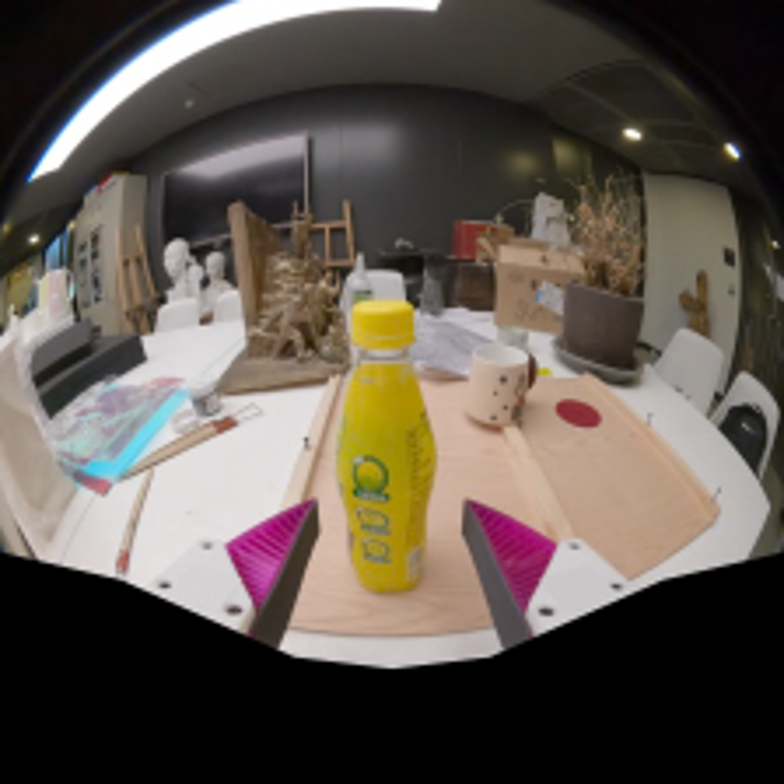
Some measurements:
Suppose the lens is sharp at the distance of the red disc. Is the yellow plastic bottle at (x=386, y=446) blurry from being behind the focus or in front of the focus?
Answer: in front of the focus
Suppose the red disc gets nudged to the left in the picture; would it end up more centred?
Answer: yes
If the robot visits the yellow plastic bottle at (x=386, y=446) first and then the red disc, which way does it travel between them, right or left?
Answer: right
Suppose a person claims the yellow plastic bottle at (x=386, y=446) is farther from the lens than the red disc. Is that person right or wrong?
Answer: wrong
